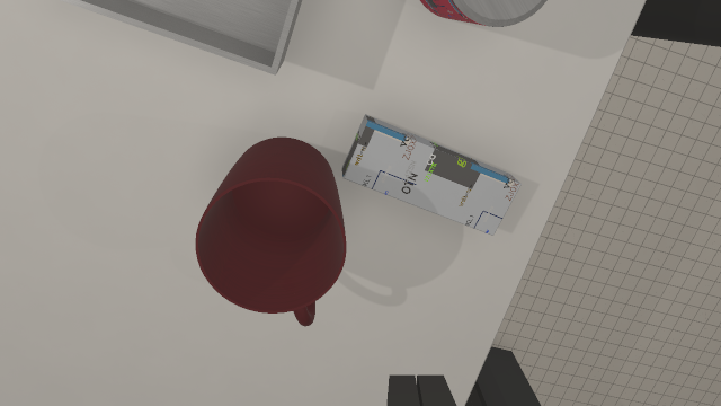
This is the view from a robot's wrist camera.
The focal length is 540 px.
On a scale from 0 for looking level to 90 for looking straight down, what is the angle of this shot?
Around 69°.
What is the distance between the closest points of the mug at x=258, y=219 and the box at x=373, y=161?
Around 0.7 cm.
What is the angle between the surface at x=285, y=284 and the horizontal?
Around 89°.
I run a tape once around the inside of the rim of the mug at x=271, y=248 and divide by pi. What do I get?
Around 9.3 cm.
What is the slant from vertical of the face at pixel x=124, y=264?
Around 90°.
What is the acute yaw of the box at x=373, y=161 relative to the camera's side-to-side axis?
Around 23°.
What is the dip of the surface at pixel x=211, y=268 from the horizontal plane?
Around 89°.
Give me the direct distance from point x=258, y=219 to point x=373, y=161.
Around 11.4 cm.
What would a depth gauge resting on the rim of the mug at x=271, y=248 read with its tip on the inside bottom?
Around 11.4 cm.
